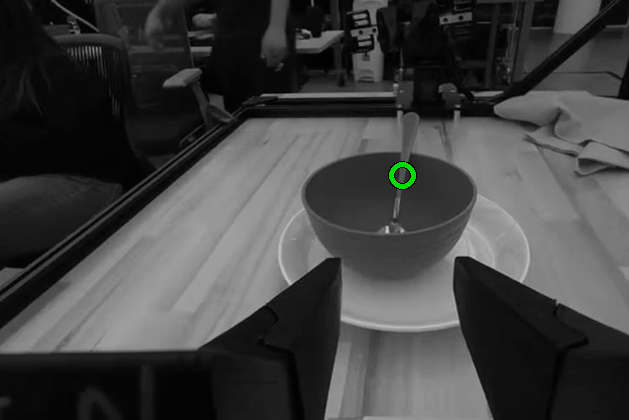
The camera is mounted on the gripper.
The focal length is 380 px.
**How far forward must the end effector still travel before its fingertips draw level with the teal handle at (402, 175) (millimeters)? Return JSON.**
{"result_mm": 266}

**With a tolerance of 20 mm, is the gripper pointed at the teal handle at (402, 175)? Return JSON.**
{"result": false}

